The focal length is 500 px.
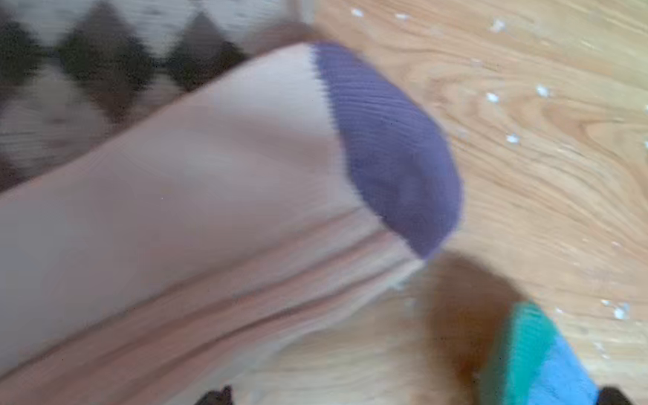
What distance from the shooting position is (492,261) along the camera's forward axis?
0.182m

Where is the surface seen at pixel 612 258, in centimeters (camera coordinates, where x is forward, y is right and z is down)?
(19.7, 12.1, 2.2)

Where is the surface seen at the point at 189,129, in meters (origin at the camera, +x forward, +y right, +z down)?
(0.149, -0.037, -0.020)

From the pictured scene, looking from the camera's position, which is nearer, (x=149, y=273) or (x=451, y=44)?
(x=149, y=273)

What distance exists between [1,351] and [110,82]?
67 mm

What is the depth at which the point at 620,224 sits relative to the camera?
0.657ft

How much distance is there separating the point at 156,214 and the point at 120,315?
26 mm

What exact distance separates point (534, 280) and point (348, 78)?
10.3 centimetres

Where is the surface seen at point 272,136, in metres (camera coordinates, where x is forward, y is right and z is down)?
(0.156, -0.014, -0.020)

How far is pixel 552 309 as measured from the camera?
7.32 inches

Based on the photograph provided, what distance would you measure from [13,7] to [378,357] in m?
0.137

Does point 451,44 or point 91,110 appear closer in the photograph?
point 91,110

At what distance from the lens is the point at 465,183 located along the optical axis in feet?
0.601

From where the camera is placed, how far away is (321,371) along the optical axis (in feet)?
0.531

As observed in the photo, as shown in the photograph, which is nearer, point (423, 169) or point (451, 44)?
point (423, 169)

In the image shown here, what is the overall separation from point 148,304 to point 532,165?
0.143 metres

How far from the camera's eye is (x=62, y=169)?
140mm

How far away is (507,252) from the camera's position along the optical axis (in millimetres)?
184

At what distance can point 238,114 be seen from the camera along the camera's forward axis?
151mm

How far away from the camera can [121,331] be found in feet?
0.487

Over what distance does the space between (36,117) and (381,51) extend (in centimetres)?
10.7
